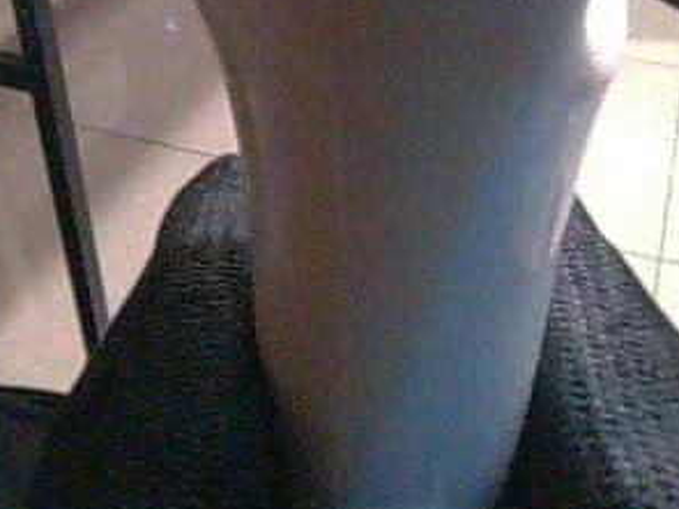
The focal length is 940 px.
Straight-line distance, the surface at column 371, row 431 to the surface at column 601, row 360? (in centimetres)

~1.6 centimetres

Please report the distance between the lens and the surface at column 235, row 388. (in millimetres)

~62 millimetres

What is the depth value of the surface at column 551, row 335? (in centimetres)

~6.5 centimetres

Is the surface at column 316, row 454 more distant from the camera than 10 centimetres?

no

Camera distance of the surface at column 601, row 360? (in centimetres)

~6.4 centimetres

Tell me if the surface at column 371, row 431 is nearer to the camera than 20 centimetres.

yes

